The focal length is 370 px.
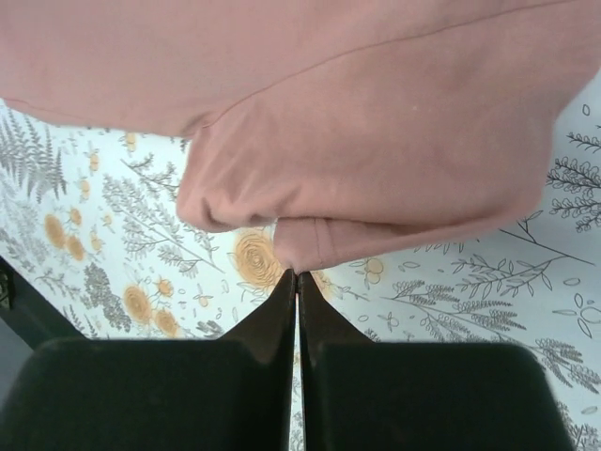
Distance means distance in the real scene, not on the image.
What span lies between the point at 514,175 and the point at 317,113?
10.3 centimetres

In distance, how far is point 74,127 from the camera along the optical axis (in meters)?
0.343

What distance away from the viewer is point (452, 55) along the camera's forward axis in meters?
0.168

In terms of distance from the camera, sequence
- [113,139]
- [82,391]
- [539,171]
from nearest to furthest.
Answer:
[82,391]
[539,171]
[113,139]

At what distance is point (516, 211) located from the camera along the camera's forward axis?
168 mm

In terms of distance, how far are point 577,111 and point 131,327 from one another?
15.76 inches

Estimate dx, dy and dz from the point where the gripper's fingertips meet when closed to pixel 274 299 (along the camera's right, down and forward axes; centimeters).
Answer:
(-0.6, 0.1, -4.0)

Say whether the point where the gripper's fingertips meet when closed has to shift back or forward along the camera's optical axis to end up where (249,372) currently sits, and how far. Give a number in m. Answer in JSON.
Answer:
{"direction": "back", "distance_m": 0.108}

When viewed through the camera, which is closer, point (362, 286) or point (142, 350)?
point (142, 350)

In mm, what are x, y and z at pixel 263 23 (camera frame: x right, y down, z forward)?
(-22, -121, 214)

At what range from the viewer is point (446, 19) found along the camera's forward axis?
166mm

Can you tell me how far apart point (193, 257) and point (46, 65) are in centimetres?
22.6

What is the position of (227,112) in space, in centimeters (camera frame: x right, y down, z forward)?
(-4.8, -7.7, 24.2)

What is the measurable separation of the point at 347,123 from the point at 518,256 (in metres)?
0.109

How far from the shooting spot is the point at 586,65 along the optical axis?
0.485 feet

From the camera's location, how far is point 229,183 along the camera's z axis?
210 mm

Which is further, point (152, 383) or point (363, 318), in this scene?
point (363, 318)

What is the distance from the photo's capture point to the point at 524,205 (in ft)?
0.546

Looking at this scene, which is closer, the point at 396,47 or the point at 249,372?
the point at 249,372

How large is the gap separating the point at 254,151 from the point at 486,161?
0.403 ft

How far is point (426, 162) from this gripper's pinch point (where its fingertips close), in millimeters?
85

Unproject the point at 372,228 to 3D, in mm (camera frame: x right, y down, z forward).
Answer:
(36, 0, 185)

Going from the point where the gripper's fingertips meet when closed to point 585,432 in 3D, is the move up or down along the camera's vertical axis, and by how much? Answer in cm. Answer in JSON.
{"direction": "down", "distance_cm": 8.3}

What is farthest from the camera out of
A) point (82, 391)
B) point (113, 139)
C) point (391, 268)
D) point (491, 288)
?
point (113, 139)

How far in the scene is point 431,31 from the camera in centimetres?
17.0

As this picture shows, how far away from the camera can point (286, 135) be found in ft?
0.690

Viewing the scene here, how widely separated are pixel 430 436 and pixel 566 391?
209mm
